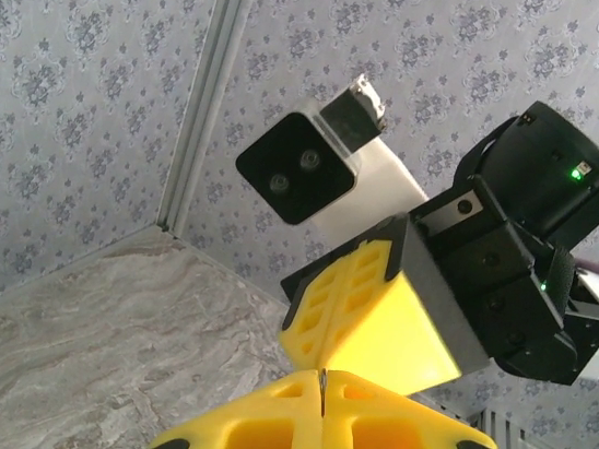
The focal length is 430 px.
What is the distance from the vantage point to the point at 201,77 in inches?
30.06

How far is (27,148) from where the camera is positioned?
1.756 ft

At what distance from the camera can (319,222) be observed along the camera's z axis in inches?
7.93

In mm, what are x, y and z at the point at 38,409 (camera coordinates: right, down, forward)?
(-299, 212, 493)

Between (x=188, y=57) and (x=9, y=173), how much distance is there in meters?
0.332

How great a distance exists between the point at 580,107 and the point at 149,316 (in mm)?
701

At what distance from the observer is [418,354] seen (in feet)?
0.390

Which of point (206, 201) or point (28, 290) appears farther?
point (206, 201)

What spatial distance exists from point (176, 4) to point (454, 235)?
60.9 centimetres

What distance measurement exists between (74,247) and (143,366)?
25.2 cm

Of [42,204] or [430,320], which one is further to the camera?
[42,204]

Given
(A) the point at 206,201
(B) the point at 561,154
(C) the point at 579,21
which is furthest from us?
(A) the point at 206,201

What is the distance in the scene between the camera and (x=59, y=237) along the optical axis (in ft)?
2.193

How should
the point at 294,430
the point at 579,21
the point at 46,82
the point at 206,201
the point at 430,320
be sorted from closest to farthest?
the point at 294,430 → the point at 430,320 → the point at 46,82 → the point at 579,21 → the point at 206,201

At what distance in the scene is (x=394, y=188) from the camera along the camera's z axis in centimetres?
19.2

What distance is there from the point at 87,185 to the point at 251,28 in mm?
369

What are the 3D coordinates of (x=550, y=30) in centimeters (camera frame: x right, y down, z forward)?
(34.0, -26.4, 56.9)

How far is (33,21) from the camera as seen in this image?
46.3 cm

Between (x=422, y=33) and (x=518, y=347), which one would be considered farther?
(x=422, y=33)

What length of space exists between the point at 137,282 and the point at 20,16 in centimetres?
41.0

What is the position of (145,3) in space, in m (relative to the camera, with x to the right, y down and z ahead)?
(-0.205, -0.294, 0.582)

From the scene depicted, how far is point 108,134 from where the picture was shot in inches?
25.55

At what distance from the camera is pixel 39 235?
628 millimetres
